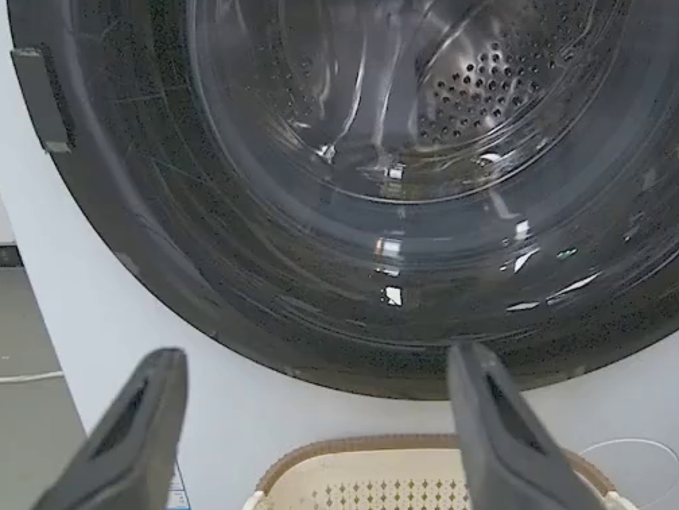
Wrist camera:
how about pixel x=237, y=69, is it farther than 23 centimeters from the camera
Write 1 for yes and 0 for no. 1
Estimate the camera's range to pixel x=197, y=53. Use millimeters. About 434 millimeters from the camera.
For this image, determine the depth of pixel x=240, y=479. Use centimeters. Maybe 61.8 centimeters.
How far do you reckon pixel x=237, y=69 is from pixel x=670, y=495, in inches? They're about 21.4 inches apart.
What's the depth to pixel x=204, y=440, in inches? 23.2 inches, roughly.
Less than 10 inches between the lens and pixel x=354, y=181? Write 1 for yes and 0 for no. 0
